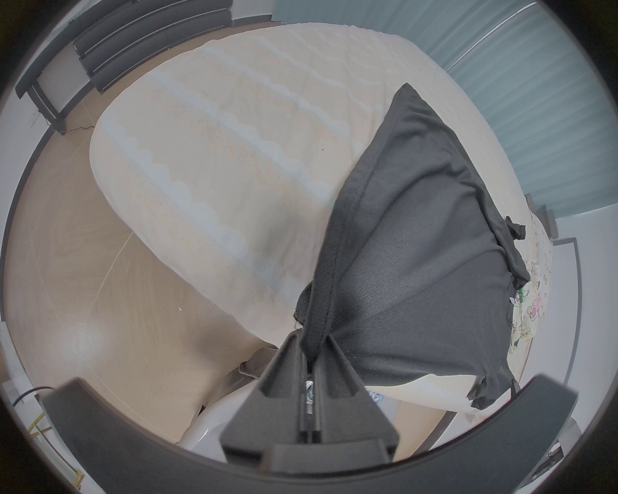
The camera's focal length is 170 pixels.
the point at (288, 239) camera depth: 0.124m.
the point at (203, 130) camera depth: 0.114m.
depth of the point at (229, 213): 0.114m.
